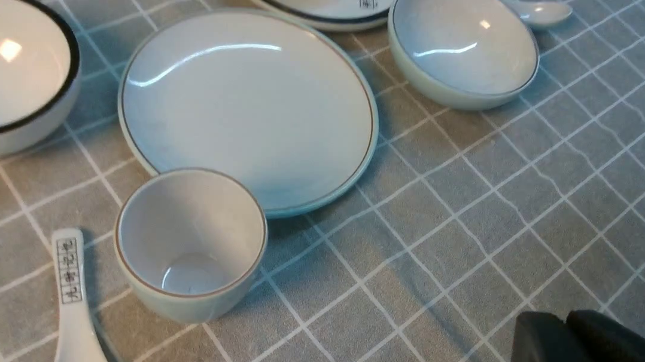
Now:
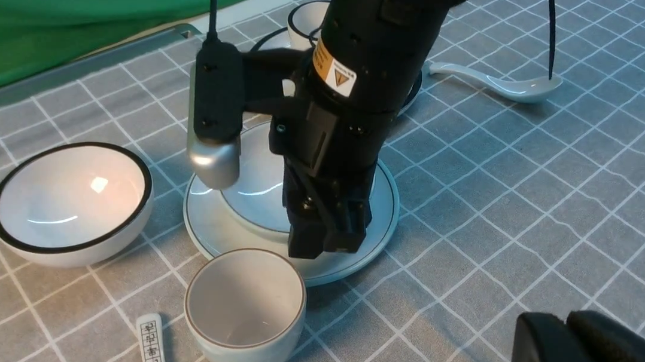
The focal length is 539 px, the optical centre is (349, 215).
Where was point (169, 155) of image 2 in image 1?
[104, 23]
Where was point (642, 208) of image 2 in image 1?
[627, 170]
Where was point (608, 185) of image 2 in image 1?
[597, 140]
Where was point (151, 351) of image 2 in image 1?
[69, 276]
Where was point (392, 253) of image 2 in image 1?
[362, 189]
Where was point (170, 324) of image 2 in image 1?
[94, 243]
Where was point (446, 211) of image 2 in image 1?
[426, 146]
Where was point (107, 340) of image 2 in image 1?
[12, 255]
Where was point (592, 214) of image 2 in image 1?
[577, 170]
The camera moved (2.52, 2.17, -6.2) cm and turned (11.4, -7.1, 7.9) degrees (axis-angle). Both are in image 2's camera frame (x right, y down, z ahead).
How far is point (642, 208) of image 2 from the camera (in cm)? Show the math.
In image 1: (627, 170)
Lens distortion: small
Corrected for the turn = (627, 170) rotated by (-11.4, 7.1, -7.9) degrees = (714, 233)
Disparity in x = 714 - 642 = 72 px
Pixels from centre = 714 - 349 = 365 px
Depth = (focal length * move right - pixels from centre * move ahead) / disparity = (539 * 2.52 - 365 * (-6.2)) / 72 = (1358.28 - (-2263)) / 72 = 3621.28 / 72 = 50.3 cm
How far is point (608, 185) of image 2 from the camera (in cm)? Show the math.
In image 1: (597, 140)
Lens distortion: small
Corrected for the turn = (597, 140) rotated by (-11.4, 7.1, -7.9) degrees = (673, 206)
Disparity in x = 673 - 608 = 65 px
Pixels from centre = 673 - 349 = 324 px
Depth = (focal length * move right - pixels from centre * move ahead) / disparity = (539 * 2.52 - 324 * (-6.2)) / 65 = (1358.28 - (-2008.8)) / 65 = 3367.08 / 65 = 51.8 cm
